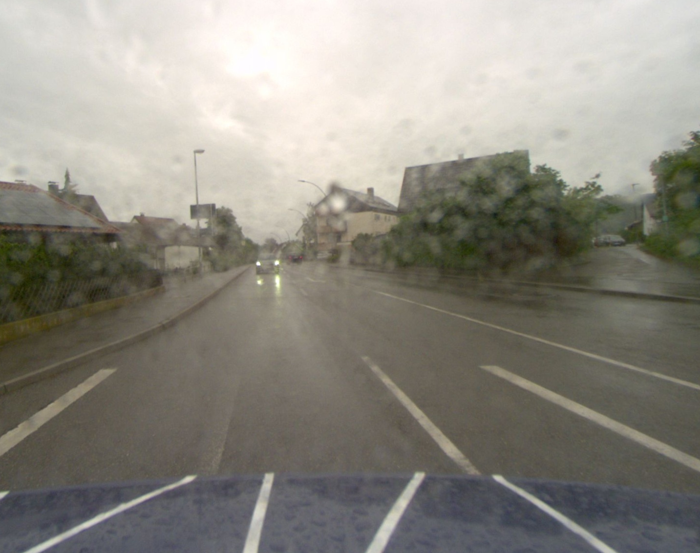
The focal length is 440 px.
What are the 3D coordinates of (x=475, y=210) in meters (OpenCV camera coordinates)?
(5.58, -3.12, 22.15)

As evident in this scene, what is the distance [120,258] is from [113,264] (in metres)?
0.46

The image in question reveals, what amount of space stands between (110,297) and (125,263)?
6.44 feet

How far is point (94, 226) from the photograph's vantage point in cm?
1726

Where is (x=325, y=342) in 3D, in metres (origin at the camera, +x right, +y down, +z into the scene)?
(-0.51, 1.14, 7.91)

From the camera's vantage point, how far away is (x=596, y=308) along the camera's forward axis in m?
12.2

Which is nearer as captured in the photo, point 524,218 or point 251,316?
point 251,316

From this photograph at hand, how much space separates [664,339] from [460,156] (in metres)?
35.9

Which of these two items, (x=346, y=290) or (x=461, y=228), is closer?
(x=346, y=290)

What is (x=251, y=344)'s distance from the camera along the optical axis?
785 cm

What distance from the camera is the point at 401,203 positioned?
40043 mm

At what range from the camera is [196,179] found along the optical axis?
25.8 metres

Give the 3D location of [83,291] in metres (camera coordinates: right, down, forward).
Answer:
(-6.19, 0.37, 9.39)

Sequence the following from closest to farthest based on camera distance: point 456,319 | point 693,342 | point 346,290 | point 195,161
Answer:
point 693,342, point 456,319, point 346,290, point 195,161

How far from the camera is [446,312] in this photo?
38.1 feet

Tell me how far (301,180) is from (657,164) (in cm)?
3319

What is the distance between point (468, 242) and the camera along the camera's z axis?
23552mm

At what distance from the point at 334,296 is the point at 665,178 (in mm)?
18266

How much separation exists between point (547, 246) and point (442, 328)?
1428 centimetres

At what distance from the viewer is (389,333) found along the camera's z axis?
29.0 feet

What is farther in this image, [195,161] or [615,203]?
[615,203]

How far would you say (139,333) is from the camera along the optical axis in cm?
824

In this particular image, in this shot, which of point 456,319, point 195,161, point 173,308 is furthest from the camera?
point 195,161
